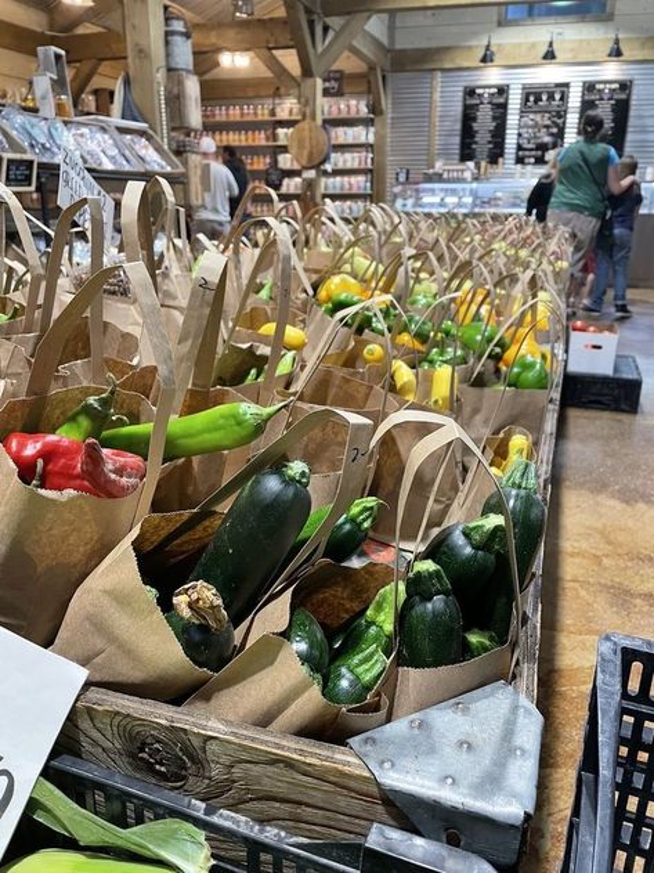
From the viewpoint of this photo, the spot at pixel x=452, y=735 is 940 millimetres away.
In camera coordinates, the green zucchini @ x=256, y=537 has a depth of 1064 millimetres.
The paper bag with vegetables @ x=190, y=580 sits 1120 millimetres from the camera.
Seen from the camera, the green chili pepper @ x=198, y=430 lies at a depth of 1206 millimetres.
The z-distance from the camera to the spot at pixel x=474, y=641 is 1086 millimetres.
The spot at pixel x=468, y=671 sits 978 millimetres from the camera.
